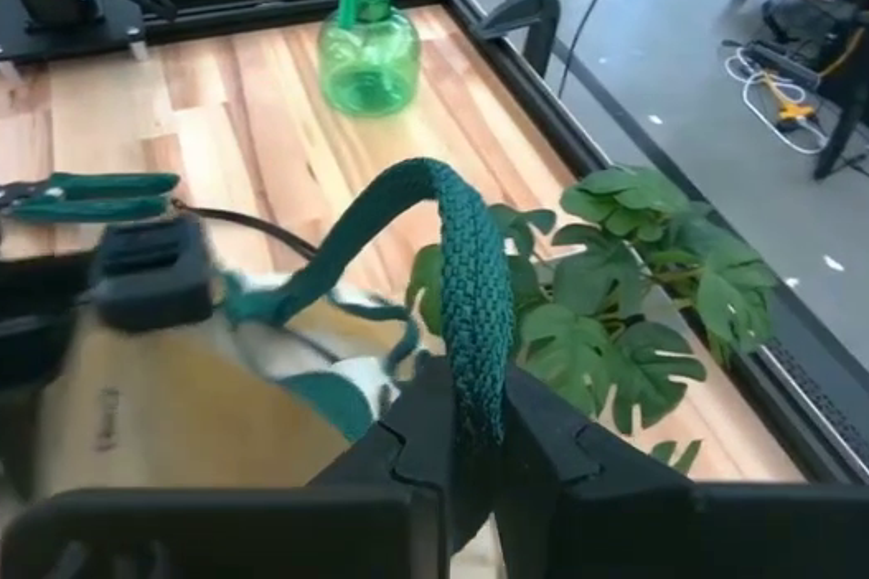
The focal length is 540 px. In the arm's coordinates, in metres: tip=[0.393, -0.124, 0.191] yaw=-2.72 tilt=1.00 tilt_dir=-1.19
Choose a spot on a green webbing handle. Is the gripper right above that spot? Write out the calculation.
Green webbing handle: pixel (470, 381)
Where the gripper would land: (472, 375)
Gap right in the image ≈ -0.003 m
Gap up in the image ≈ -0.012 m
Image right, in the arm's axes = (cos(yaw), sin(yaw)) = (cos(-2.72), sin(-2.72)) = (-0.912, -0.409)
Image up, in the arm's axes = (-sin(yaw), cos(yaw)) = (0.409, -0.912)
Move = gap right × image right + gap up × image up = -0.003 × (-0.912, -0.409) + (-0.012) × (0.409, -0.912) = (-0.002, 0.012) m
Goal = tip + move = (0.393, -0.124) + (-0.002, 0.012) = (0.391, -0.112) m
Length of the move = √((-0.002)² + 0.012²) = 0.012 m
Lined up (within 0.02 m)? 0.012 < 0.02, so yes
